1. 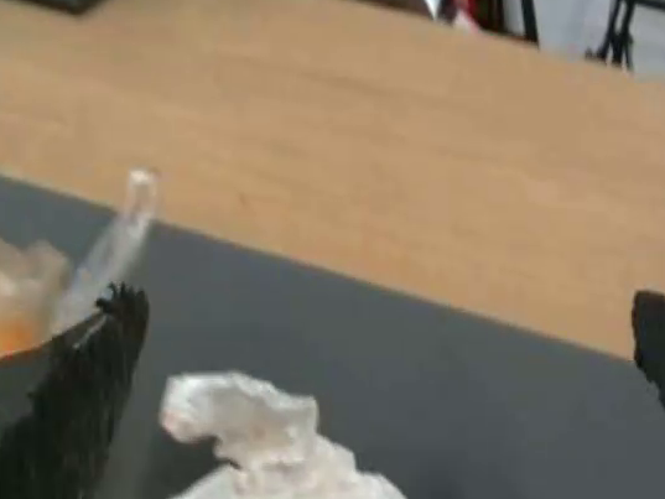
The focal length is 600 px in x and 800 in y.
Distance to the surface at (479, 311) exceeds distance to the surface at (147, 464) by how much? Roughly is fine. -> 59 mm.
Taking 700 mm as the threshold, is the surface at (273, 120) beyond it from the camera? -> no
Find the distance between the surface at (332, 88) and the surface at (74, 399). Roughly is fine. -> The distance is about 259 mm.
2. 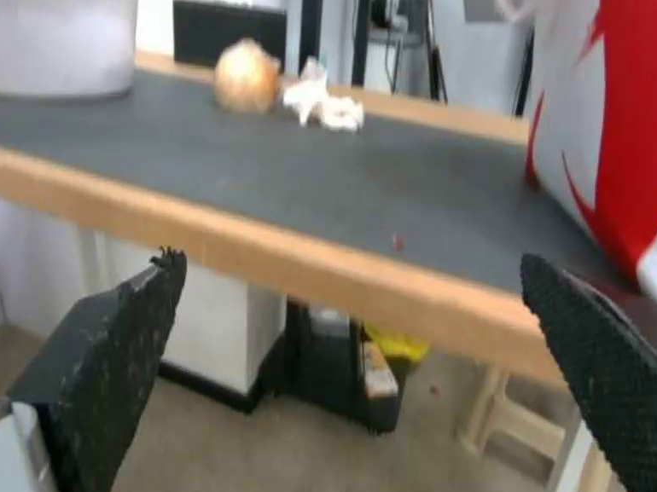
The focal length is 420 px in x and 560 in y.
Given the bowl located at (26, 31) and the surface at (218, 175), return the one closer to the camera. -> The surface at (218, 175), I think.
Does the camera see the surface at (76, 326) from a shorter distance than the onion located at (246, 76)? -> yes
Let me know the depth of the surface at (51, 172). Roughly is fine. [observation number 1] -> Depth: 265 mm.
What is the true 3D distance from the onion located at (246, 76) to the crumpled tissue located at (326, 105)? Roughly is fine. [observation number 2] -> Somewhere around 108 mm.
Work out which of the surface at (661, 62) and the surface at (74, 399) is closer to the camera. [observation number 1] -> Pretty sure it's the surface at (74, 399).
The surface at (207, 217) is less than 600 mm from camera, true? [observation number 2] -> yes
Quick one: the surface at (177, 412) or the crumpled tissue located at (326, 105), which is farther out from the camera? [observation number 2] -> The surface at (177, 412) is the farther one.
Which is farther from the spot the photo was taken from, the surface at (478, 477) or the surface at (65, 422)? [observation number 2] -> I'd go with the surface at (478, 477).
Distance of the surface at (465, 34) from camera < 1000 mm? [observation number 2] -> no
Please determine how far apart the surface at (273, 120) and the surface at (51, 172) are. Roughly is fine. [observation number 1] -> That's roughly 104 mm.
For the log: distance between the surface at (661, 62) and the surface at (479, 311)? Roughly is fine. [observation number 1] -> It comes to 2723 mm.
